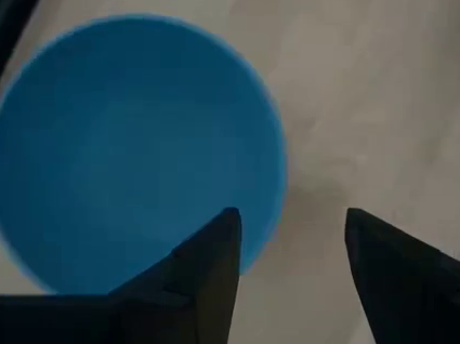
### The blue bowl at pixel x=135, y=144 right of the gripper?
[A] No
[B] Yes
A

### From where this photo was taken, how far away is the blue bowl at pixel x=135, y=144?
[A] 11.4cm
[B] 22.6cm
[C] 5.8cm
B

